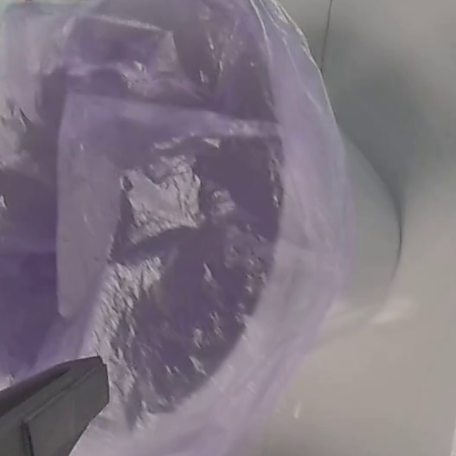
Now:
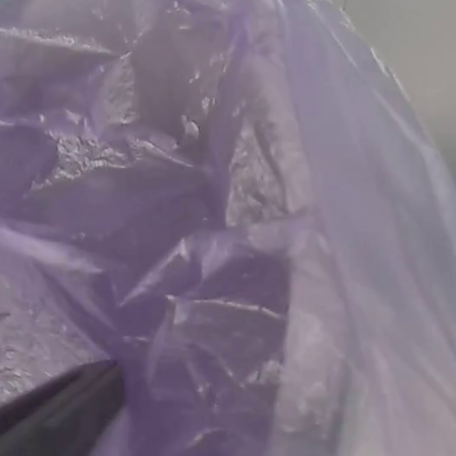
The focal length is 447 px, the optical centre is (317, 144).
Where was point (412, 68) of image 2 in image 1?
out of view
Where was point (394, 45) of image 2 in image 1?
out of view
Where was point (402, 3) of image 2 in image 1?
out of view
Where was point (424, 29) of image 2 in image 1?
out of view
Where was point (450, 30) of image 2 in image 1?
out of view
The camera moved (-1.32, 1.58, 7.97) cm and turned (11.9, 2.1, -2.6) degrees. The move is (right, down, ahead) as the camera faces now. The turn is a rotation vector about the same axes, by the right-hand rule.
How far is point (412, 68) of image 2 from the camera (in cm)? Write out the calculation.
Match in image 1: out of view, so can't triangulate
Depth ≈ 40.9 cm
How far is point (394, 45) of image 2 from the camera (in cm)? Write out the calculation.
Match in image 1: out of view, so can't triangulate
Depth ≈ 43.2 cm
